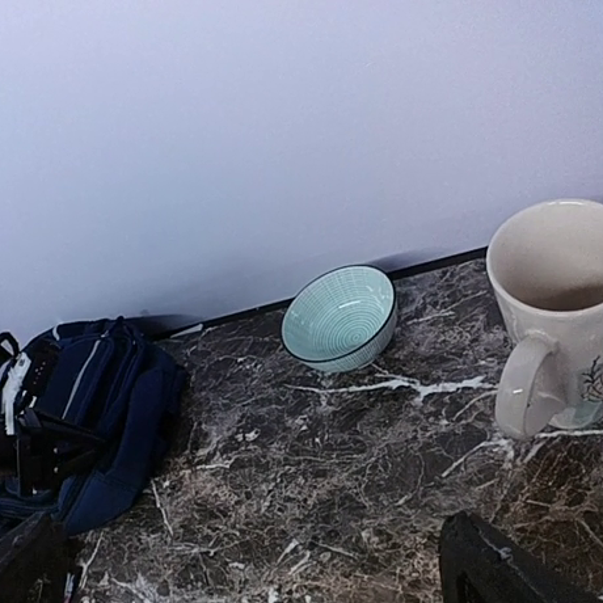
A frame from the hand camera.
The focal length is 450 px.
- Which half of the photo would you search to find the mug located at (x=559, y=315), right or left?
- right
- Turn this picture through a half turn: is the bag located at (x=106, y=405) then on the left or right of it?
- right
